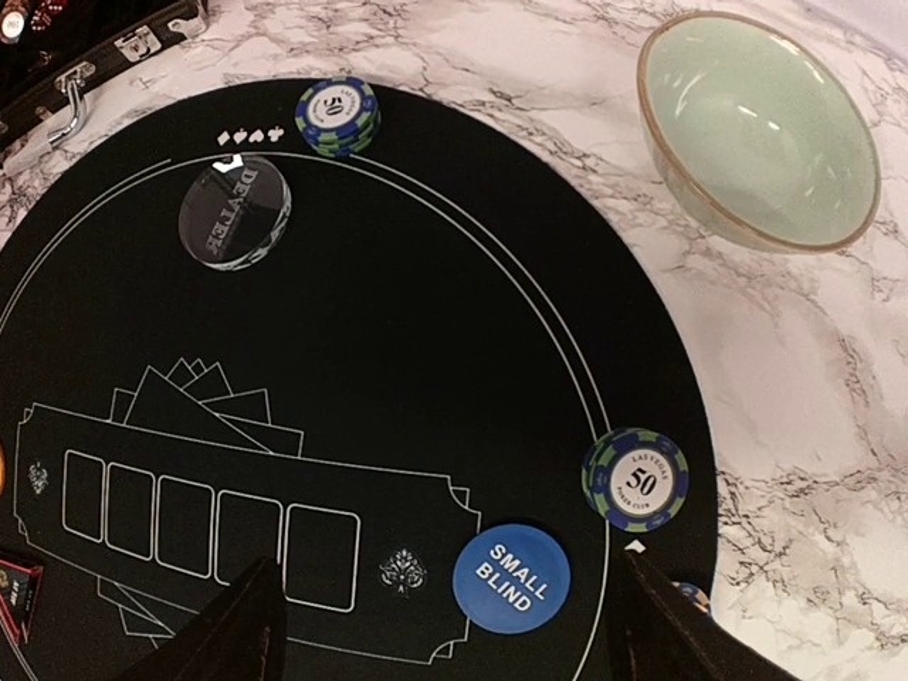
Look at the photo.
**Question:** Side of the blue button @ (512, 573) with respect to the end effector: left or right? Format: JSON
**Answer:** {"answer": "right"}

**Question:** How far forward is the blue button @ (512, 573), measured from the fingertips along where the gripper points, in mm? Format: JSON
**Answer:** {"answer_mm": 61}

